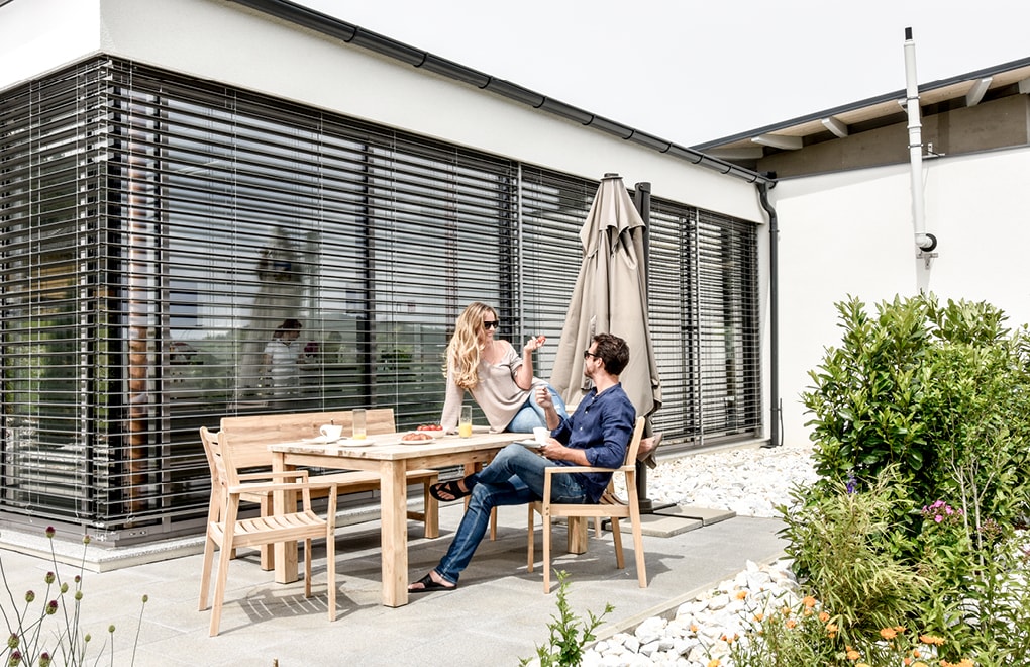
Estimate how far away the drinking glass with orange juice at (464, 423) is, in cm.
480.1
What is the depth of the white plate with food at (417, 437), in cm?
469.5
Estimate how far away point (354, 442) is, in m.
4.582
